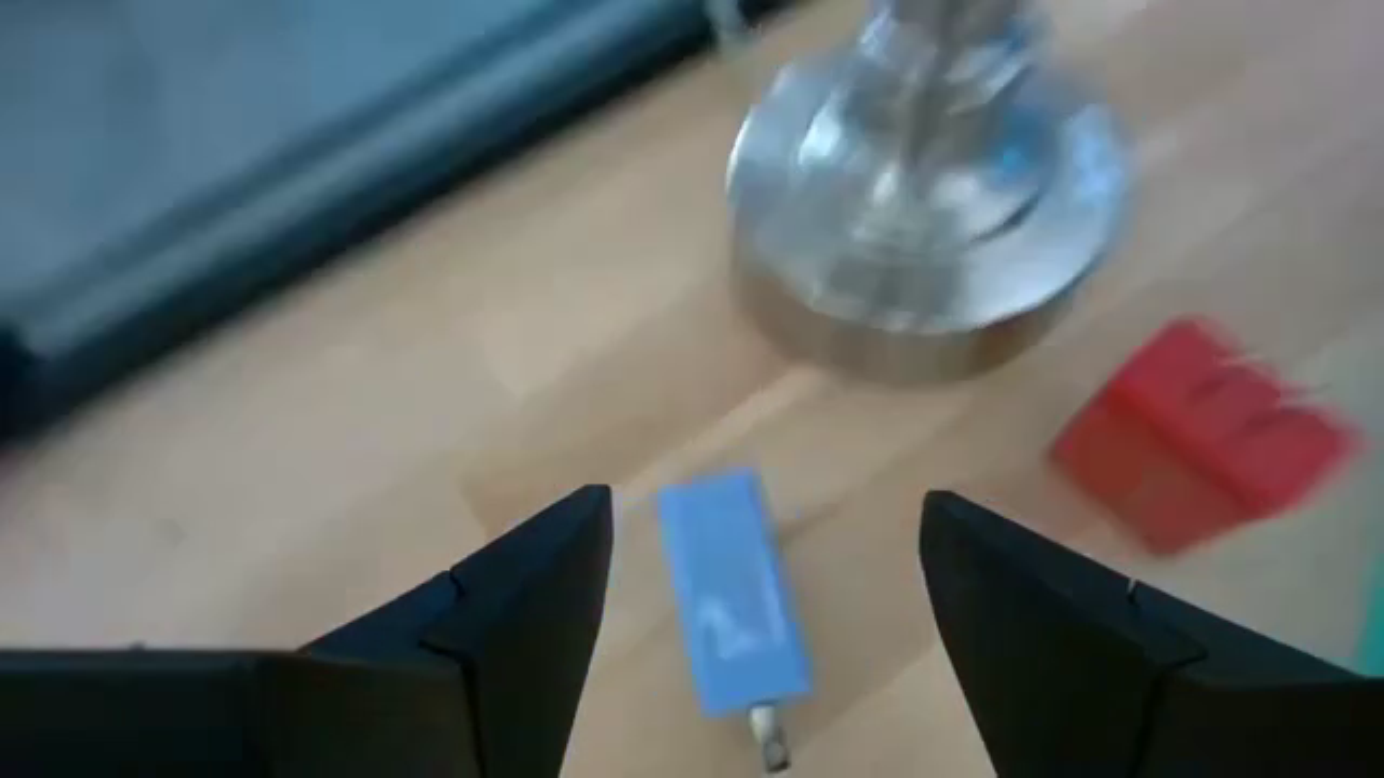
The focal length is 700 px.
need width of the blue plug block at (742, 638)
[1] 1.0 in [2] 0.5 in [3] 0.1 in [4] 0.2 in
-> [1] 1.0 in
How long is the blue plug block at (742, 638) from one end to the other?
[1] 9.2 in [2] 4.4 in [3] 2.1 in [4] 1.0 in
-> [3] 2.1 in
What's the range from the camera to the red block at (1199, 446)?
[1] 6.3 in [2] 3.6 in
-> [1] 6.3 in
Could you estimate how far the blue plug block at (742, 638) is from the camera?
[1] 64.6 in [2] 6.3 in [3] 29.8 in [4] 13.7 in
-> [2] 6.3 in
